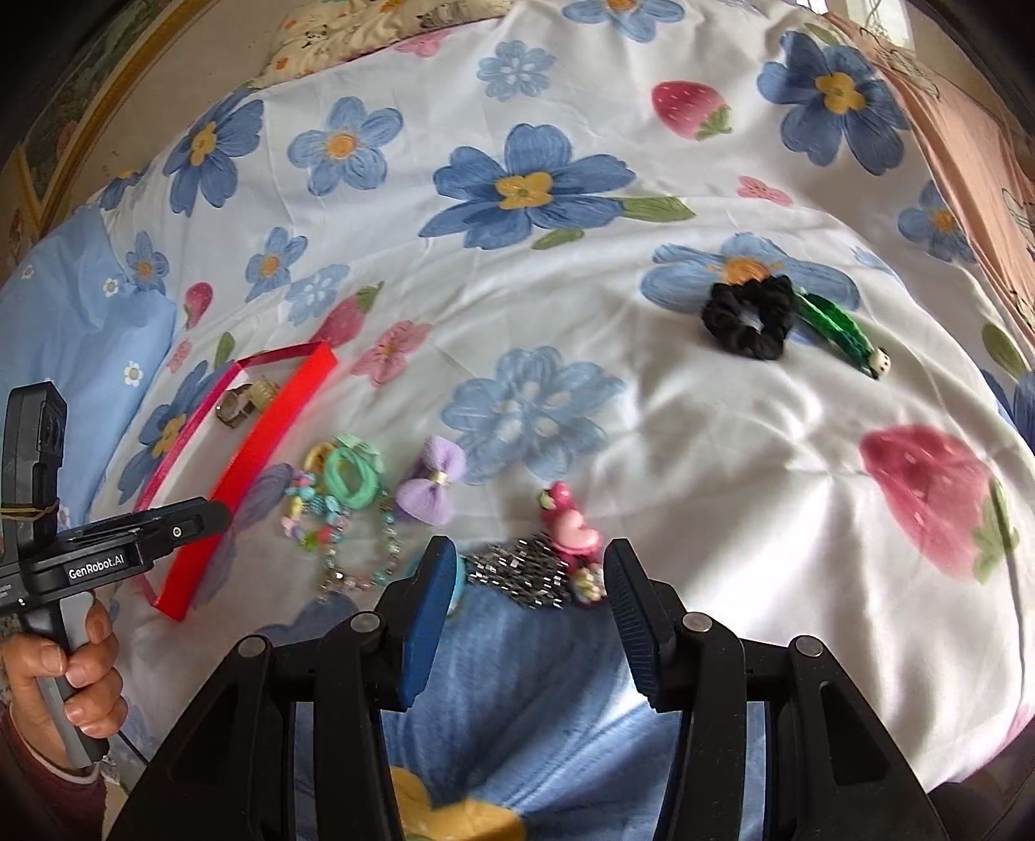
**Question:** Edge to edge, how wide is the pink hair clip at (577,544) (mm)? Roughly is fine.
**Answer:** 20 millimeters

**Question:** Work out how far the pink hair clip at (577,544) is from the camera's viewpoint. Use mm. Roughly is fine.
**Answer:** 159 millimeters

